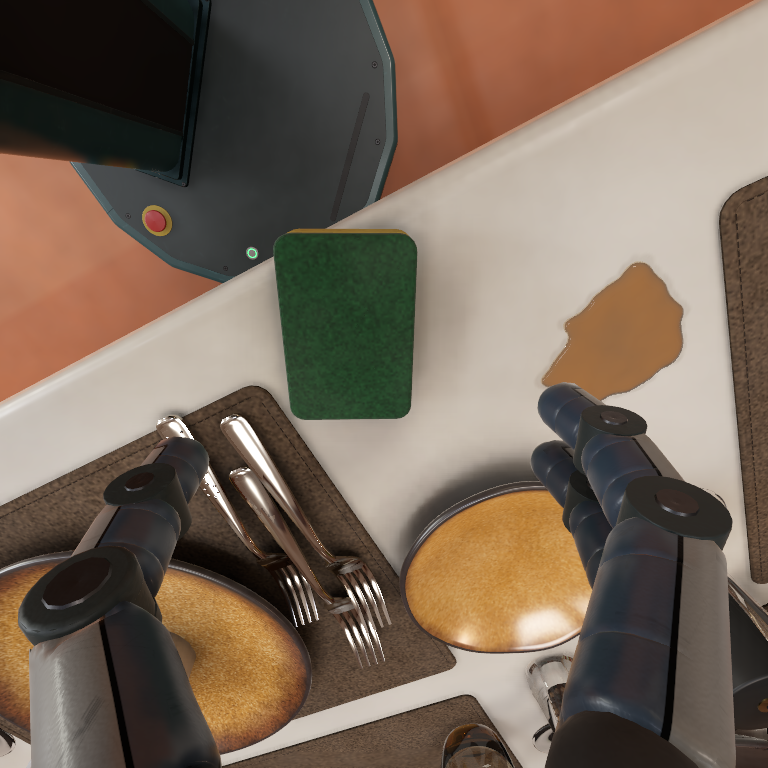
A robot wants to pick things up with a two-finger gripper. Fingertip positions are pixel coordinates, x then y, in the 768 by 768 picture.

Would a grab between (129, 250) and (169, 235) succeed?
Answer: No

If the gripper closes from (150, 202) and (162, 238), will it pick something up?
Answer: Yes

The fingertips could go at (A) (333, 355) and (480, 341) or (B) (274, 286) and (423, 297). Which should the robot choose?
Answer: B

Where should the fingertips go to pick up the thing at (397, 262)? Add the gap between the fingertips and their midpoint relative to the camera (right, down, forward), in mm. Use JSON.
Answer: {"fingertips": [[271, 322], [430, 320]], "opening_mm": 86, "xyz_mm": [-18, -34, 215]}

